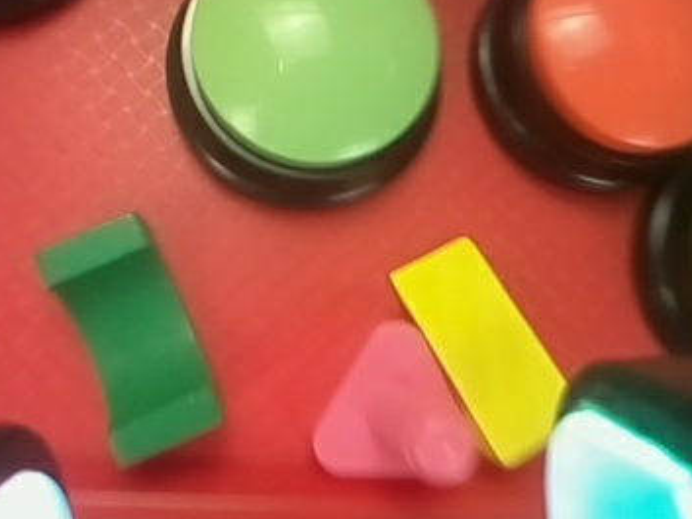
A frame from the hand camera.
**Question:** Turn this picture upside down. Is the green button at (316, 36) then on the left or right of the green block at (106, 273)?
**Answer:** Left

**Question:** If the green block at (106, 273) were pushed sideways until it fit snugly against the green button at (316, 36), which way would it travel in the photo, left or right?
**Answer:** Right

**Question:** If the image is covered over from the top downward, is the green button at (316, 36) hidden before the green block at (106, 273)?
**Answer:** Yes

